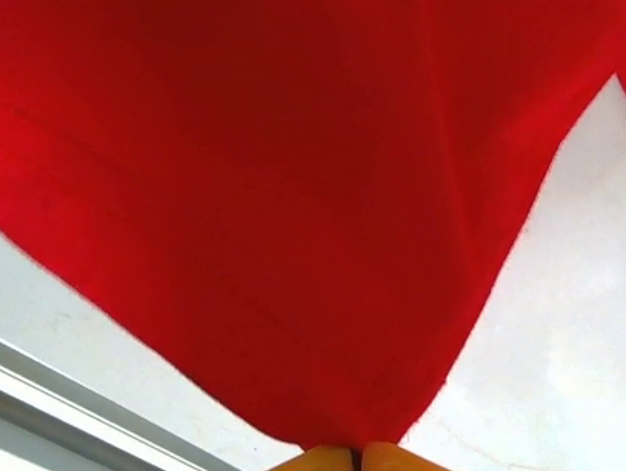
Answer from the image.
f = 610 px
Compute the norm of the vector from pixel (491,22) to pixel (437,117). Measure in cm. 2.1 cm
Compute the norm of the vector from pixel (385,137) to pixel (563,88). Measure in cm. 3.8 cm
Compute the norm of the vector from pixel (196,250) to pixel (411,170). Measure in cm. 5.0 cm
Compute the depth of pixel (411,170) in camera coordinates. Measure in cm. 13.0 cm
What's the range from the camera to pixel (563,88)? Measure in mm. 123 mm
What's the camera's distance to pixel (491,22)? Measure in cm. 11.6 cm
